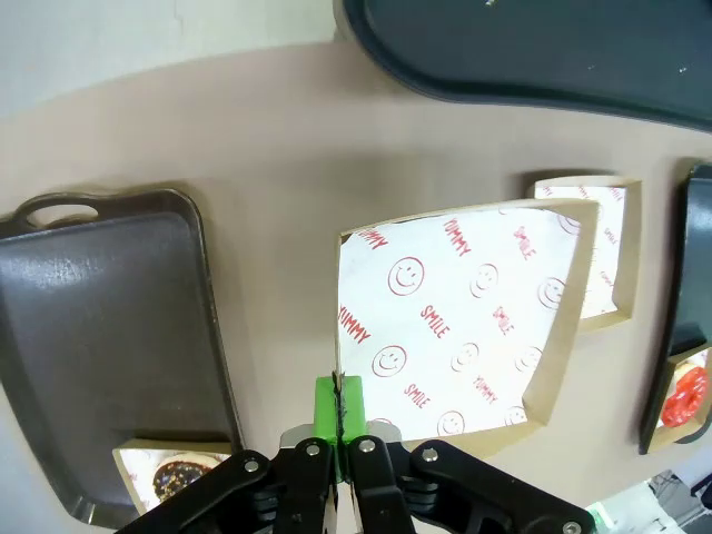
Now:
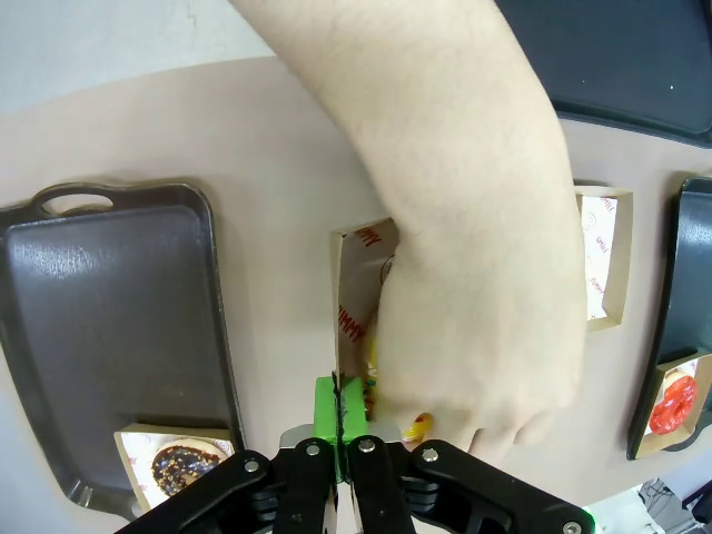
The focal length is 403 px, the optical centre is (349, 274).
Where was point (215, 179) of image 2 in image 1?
[203, 183]
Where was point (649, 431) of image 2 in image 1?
[660, 424]
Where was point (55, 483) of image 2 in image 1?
[56, 500]
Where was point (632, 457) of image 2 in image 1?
[644, 452]
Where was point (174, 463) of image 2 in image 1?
[175, 479]
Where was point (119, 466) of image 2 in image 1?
[120, 483]
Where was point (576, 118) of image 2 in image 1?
[582, 108]
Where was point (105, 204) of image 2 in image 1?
[90, 213]
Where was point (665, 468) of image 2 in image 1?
[677, 461]
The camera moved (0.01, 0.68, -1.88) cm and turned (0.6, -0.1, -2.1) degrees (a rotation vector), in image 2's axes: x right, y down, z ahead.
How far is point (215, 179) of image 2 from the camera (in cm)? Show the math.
Same point in image 1: (203, 183)
Lens distortion: too large to triangulate
Depth by eye ≈ 33.1 cm
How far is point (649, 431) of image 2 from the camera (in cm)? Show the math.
Same point in image 1: (660, 424)
Lens distortion: too large to triangulate
Depth by eye ≈ 41.5 cm
